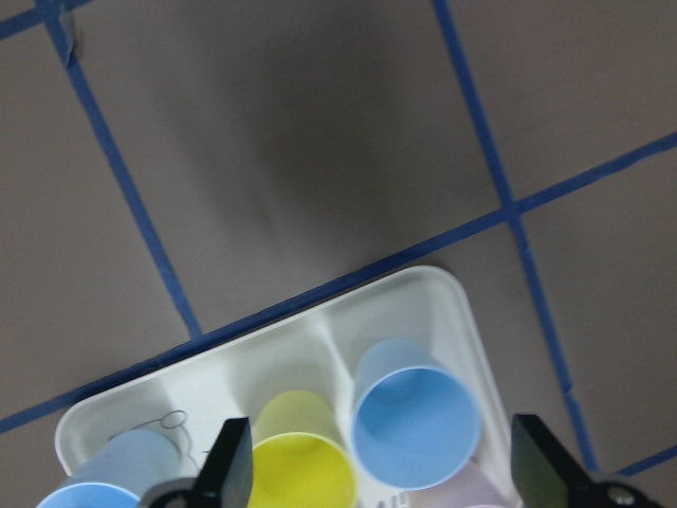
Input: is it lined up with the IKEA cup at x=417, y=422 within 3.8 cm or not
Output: no
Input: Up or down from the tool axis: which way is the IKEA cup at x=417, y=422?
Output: down
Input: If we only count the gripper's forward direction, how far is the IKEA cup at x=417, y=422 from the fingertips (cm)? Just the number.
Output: 15.9
